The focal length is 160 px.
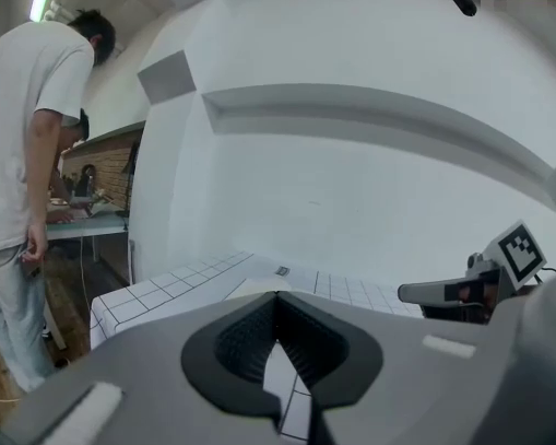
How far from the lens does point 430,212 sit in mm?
548

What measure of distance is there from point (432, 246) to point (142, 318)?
3.225 ft

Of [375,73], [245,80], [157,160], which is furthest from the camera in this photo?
[157,160]

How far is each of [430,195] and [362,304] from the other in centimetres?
54.2

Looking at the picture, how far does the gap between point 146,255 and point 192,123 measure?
2.350ft

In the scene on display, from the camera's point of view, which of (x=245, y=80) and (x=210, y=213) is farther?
(x=210, y=213)

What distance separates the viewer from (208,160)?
2.645 ft

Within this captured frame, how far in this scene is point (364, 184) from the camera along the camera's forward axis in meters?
0.624

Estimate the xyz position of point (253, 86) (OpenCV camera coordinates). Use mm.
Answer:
(-102, -563, 560)

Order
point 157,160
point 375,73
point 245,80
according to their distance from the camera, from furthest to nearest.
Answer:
1. point 157,160
2. point 245,80
3. point 375,73

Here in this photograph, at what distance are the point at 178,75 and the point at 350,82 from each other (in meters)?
0.772

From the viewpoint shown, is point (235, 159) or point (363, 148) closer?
point (363, 148)

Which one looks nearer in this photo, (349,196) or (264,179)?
(349,196)

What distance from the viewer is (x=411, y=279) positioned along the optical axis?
58.8cm

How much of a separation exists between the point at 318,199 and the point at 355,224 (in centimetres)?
18.9

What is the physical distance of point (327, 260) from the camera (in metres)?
0.690

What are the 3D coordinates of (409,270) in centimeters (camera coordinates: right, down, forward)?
(56.5, 21.5, 59.0)

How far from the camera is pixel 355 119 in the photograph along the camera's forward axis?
1.989 ft

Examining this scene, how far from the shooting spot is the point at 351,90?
0.478m

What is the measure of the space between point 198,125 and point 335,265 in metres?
0.916

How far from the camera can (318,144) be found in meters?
0.662

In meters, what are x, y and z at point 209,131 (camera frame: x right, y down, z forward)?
(-0.363, -0.473, 0.757)

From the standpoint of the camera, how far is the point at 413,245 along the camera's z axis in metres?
0.580
